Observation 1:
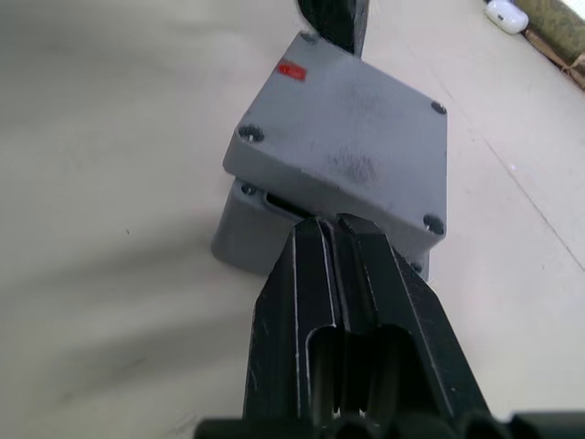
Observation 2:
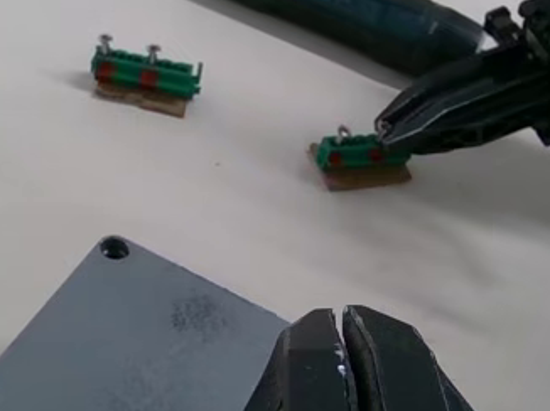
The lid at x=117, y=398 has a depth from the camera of 15.4 cm.
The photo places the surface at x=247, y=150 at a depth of 31.2 cm.
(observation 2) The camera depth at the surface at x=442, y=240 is 30.4 cm.
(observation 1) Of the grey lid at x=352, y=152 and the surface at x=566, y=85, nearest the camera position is the grey lid at x=352, y=152.
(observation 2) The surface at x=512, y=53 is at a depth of 29.7 cm.
